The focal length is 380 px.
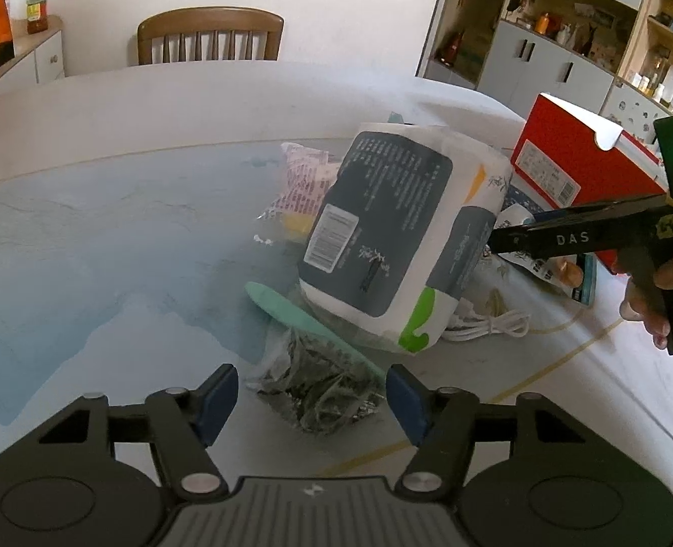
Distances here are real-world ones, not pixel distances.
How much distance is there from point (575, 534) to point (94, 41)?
1.273 metres

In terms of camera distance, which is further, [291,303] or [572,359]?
[572,359]

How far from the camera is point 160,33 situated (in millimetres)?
786

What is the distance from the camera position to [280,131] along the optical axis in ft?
1.232

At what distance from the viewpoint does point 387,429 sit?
17.5cm

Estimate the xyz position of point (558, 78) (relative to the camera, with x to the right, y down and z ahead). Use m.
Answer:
(1.392, -1.203, 1.812)

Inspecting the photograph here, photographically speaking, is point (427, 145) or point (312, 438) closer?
point (312, 438)

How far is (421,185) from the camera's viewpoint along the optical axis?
0.184 metres

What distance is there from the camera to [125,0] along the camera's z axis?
0.738 meters

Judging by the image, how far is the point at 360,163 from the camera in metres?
0.197

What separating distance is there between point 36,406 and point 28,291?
0.081 meters

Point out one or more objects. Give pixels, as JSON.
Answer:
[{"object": "crumpled clear bag", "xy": [310, 390]}]

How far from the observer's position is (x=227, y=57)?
1009 mm

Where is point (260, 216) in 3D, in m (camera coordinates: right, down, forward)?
(-0.055, -0.041, 0.270)

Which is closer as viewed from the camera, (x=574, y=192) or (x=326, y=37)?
(x=574, y=192)

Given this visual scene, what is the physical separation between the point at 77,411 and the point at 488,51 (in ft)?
9.696

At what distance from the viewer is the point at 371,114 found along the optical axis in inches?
18.23

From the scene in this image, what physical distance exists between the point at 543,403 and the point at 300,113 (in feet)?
1.360
